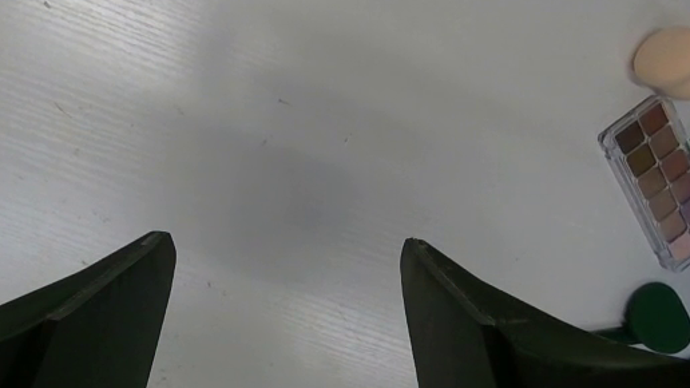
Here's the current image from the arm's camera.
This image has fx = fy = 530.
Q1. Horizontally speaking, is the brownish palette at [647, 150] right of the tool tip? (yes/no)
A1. Yes

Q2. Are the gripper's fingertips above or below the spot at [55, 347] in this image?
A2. The gripper's fingertips appear above the spot at [55, 347] in the image.

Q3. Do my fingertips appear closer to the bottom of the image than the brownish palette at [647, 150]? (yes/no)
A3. Yes.

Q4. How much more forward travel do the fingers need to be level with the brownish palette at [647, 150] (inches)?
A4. Roughly 7in ahead of the tips.

